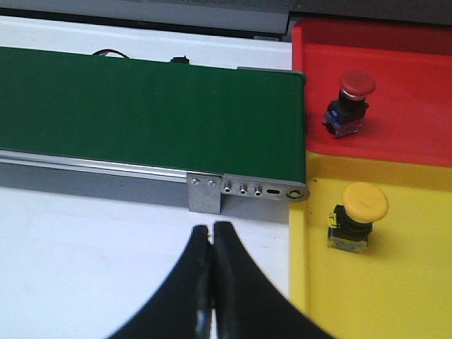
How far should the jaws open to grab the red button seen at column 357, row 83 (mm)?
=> Close to 35 mm.
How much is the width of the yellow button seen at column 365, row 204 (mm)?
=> About 36 mm, judging by the image.
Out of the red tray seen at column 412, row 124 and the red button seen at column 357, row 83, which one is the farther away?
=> The red tray lies farther out.
